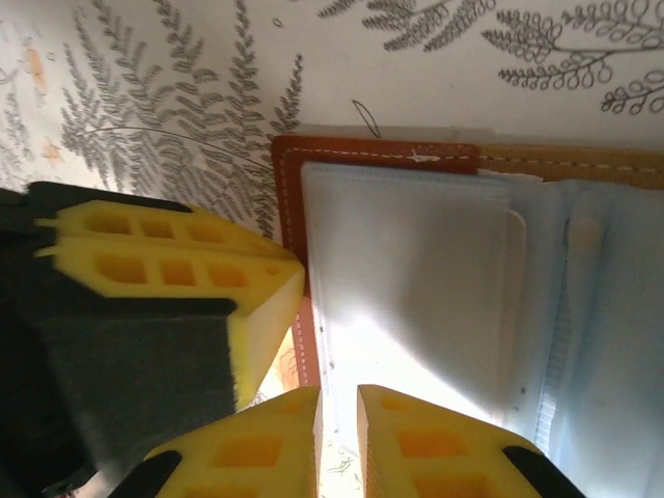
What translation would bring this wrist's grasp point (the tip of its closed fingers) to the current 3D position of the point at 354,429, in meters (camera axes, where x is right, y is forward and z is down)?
(0.006, 0.049, 0.028)

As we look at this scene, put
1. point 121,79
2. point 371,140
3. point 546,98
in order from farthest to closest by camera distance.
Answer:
point 121,79, point 371,140, point 546,98

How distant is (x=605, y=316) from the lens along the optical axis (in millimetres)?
75

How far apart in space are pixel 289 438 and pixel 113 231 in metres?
0.07

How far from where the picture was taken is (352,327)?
0.12m

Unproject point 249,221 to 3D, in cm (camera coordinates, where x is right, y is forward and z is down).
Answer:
(-2.9, 13.7, -0.9)

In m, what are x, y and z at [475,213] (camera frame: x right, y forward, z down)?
(0.029, 0.084, -0.007)

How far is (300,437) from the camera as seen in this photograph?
0.220ft

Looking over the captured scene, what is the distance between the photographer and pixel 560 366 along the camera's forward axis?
0.271 ft

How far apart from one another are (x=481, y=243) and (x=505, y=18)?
0.04 meters

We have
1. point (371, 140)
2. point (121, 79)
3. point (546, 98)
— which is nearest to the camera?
point (546, 98)

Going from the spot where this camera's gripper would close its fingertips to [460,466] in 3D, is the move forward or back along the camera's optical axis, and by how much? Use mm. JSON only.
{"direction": "back", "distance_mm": 35}

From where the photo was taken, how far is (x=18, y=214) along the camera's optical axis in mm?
85

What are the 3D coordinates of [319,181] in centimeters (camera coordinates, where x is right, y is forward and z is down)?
(-0.4, 10.7, -1.8)

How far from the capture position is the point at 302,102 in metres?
0.11

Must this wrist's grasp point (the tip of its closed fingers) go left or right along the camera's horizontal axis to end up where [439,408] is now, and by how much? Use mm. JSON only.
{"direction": "right", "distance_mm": 19}

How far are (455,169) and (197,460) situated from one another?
0.07 metres

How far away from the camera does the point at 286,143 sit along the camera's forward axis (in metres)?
0.11

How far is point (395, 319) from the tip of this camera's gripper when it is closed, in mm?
26

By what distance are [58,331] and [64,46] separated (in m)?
0.15

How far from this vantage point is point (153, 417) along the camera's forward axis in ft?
0.29

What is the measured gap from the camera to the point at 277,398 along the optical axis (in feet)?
0.27

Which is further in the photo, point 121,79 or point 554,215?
point 121,79

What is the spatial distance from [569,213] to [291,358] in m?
0.11

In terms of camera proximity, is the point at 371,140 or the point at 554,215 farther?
the point at 371,140
